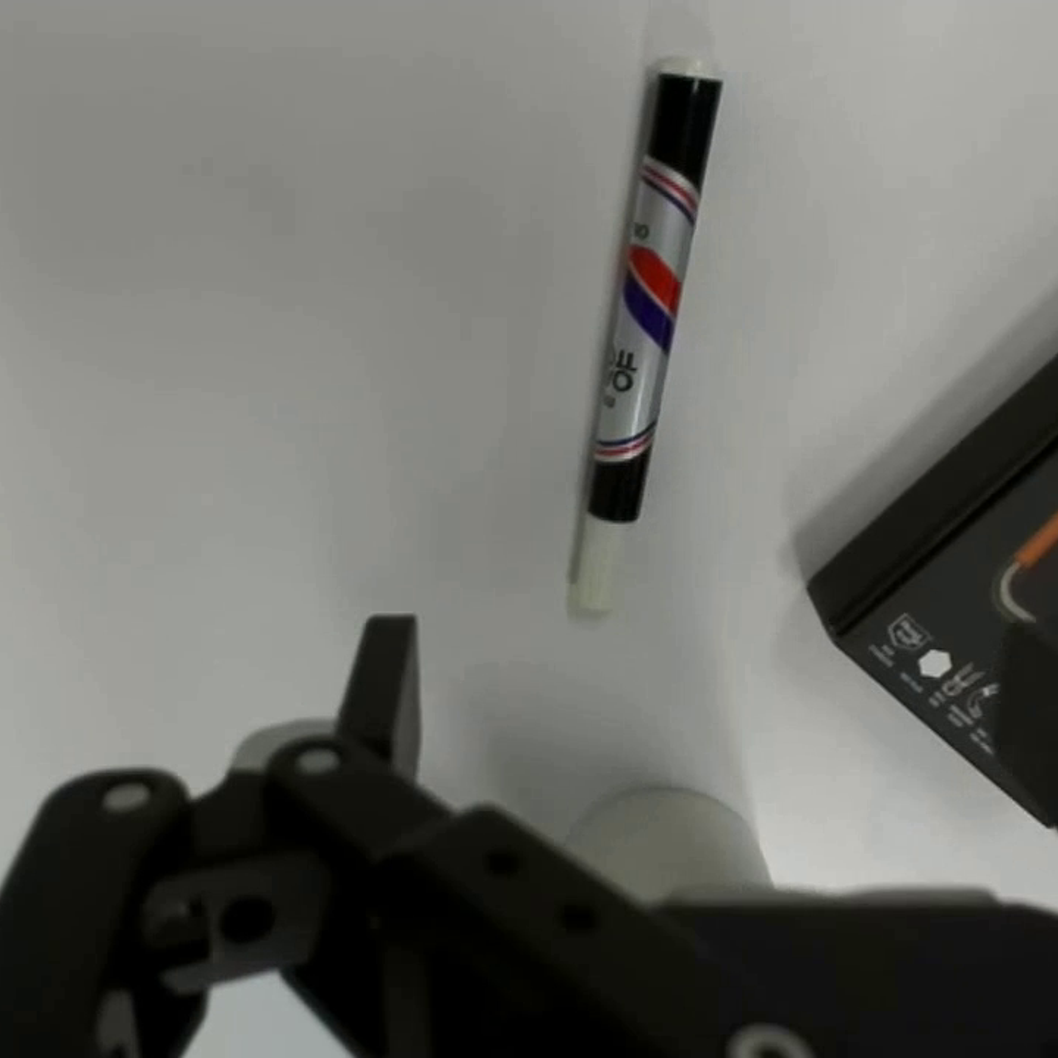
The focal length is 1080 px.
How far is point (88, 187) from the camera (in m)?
0.283
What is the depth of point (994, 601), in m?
0.278
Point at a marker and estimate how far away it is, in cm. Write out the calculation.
Position in the image: (666, 200)
Endpoints: (596, 611), (691, 60)
Apparent span = √((691 - 596)² + (611 - 60)²) = 559 px
True span ≈ 14.6 cm
Distance from the camera = focal length · true span / apparent span = 1080 · 14.6 / 559 = 28.2 cm
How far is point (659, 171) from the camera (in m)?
0.262
